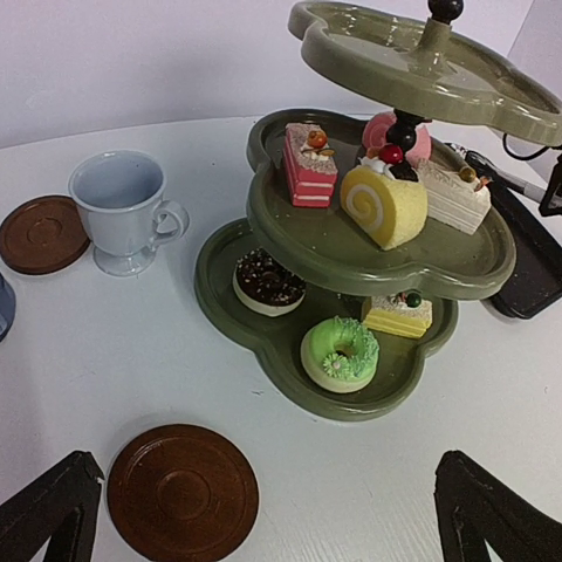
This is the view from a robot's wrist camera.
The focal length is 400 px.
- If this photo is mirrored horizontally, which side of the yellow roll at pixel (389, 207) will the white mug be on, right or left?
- Right
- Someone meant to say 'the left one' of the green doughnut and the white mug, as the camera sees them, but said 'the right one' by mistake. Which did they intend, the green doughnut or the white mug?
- The white mug
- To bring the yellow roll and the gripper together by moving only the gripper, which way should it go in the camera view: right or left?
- Right
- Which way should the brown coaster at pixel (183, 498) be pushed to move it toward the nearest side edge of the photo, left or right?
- Left
